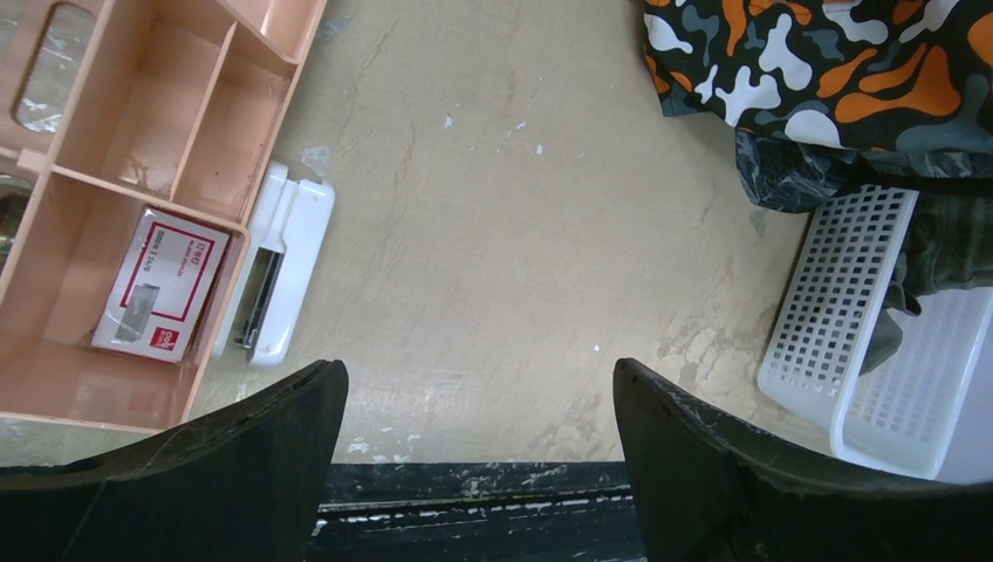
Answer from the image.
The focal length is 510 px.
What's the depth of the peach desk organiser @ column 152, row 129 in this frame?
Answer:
Looks like 0.23m.
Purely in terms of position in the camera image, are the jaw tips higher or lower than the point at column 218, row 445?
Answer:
The jaw tips are higher in the camera image.
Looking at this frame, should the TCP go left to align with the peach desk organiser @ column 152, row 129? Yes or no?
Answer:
Yes.
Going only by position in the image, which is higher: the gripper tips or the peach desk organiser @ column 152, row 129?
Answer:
In the image, the peach desk organiser @ column 152, row 129 appears higher than the gripper tips.
